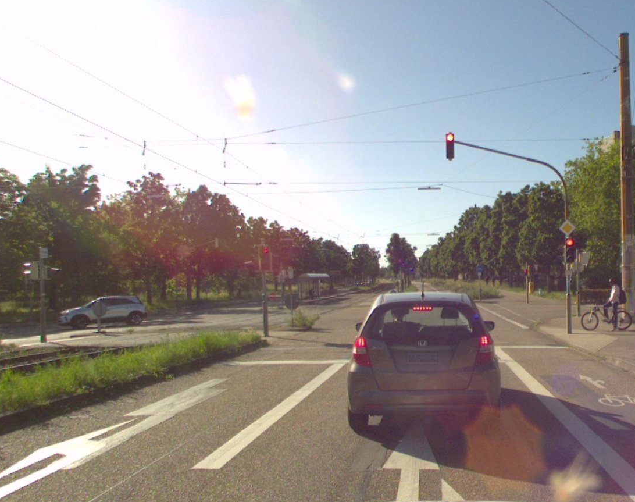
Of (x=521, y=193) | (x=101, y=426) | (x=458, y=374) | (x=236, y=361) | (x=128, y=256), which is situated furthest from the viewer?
(x=521, y=193)

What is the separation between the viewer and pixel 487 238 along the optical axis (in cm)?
7460

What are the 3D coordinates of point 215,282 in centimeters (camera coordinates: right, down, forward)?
(-1275, 439, 7969)

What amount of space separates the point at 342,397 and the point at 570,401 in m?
3.18

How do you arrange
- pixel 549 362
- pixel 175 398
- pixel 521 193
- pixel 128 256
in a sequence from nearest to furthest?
pixel 175 398
pixel 549 362
pixel 128 256
pixel 521 193

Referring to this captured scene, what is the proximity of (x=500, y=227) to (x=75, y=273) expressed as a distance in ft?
164

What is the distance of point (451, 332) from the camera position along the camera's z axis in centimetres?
699

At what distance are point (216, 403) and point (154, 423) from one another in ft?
4.01

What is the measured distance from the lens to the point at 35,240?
46414 mm

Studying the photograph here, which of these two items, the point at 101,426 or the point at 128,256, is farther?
the point at 128,256

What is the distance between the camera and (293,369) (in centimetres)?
1131

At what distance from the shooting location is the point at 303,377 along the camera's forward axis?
10.0 metres

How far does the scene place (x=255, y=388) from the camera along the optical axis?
8997 millimetres

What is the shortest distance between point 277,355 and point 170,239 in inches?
1854

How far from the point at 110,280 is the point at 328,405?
2209 inches

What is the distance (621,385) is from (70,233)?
4626 cm

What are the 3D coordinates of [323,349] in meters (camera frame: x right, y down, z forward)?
(0.27, 2.55, 14.85)

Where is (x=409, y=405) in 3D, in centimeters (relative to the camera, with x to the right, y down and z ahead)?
(96, 155, 561)

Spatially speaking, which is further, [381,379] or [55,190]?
[55,190]

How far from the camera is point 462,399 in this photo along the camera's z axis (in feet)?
18.0

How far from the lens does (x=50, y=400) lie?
26.8ft

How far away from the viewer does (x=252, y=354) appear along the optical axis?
14.4 m

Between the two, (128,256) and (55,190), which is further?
(128,256)
